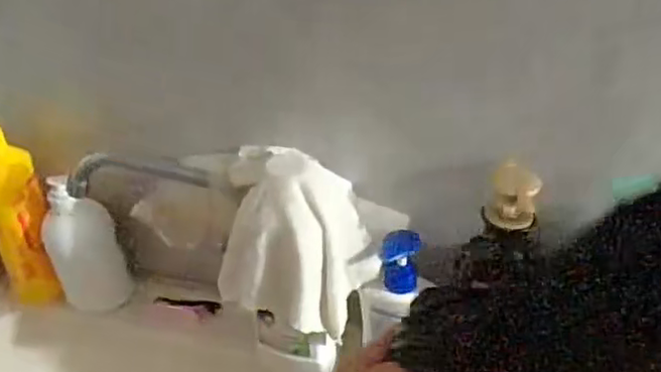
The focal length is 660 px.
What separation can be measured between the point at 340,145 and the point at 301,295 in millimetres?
154

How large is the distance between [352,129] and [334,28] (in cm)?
9.4

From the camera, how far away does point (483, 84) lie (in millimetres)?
537

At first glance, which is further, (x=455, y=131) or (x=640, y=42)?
(x=455, y=131)

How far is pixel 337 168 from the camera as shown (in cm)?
63.2

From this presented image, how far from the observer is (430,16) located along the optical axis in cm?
55.0

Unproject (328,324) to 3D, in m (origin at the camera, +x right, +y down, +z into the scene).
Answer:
(-0.001, 0.121, 0.578)

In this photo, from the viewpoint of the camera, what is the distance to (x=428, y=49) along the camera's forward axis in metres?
0.56

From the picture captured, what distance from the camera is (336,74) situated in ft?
2.00

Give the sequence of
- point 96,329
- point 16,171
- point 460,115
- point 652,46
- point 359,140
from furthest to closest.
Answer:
point 96,329, point 16,171, point 359,140, point 460,115, point 652,46

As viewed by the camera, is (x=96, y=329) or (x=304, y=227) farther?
(x=96, y=329)

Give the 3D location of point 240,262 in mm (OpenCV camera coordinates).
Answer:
(-80, 68, 582)

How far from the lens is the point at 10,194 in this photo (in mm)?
680

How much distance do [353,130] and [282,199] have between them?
0.11 m

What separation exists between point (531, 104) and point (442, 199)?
0.11 meters

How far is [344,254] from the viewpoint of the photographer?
57.2 centimetres

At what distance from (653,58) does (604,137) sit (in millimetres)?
71

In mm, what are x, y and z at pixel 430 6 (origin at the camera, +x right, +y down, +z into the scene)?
(84, -149, 548)

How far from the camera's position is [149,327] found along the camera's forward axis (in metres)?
0.78

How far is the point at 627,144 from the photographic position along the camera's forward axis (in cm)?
52.4

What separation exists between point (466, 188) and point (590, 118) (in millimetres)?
114

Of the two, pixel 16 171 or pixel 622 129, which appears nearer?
pixel 622 129

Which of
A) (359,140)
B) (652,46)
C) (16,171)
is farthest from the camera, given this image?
(16,171)
